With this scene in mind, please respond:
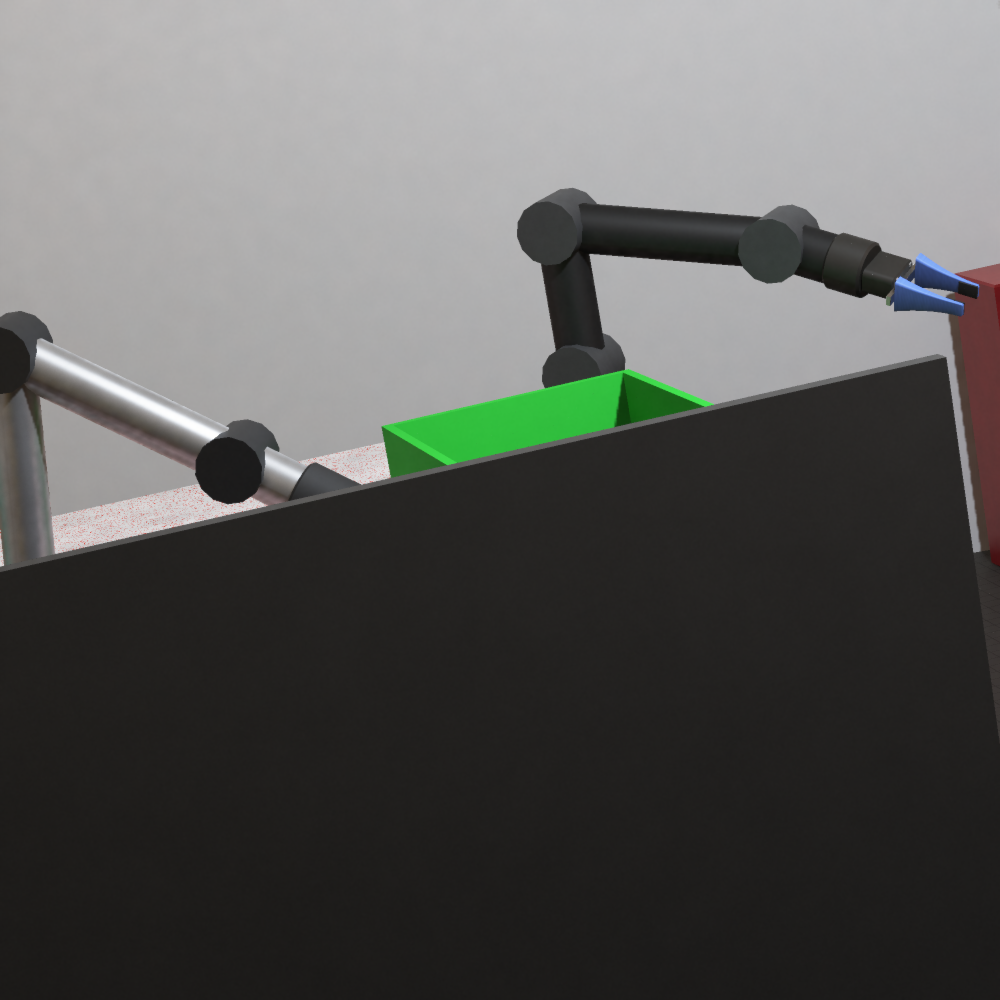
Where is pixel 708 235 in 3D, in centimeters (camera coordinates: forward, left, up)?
(369.2, -24.3, 30.8)

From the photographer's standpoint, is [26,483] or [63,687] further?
[26,483]

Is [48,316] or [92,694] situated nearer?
[92,694]

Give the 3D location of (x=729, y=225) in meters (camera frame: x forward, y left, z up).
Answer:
(3.690, -0.267, 0.320)

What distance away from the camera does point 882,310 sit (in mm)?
5859

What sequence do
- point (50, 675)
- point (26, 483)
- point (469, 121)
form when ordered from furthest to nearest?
point (469, 121) → point (26, 483) → point (50, 675)

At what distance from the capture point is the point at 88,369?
10.454ft

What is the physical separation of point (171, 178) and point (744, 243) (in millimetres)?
2292

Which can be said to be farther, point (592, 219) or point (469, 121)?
point (469, 121)

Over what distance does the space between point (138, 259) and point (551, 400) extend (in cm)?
232.3

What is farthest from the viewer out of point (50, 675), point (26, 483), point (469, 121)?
point (469, 121)

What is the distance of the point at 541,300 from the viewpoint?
583.9 cm

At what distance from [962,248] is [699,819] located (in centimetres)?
315.0

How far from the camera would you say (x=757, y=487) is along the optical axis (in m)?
2.807

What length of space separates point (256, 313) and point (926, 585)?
3.107 metres

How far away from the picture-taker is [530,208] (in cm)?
372.4

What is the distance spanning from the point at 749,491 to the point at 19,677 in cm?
66.0

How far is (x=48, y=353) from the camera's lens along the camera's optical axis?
3.181m

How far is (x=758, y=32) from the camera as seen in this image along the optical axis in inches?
225.80

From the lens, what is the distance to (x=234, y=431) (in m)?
3.189

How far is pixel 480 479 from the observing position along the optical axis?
8.981 ft

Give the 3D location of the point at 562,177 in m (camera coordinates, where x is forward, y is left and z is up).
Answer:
(5.787, -0.114, 0.589)

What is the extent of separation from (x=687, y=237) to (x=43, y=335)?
850 mm
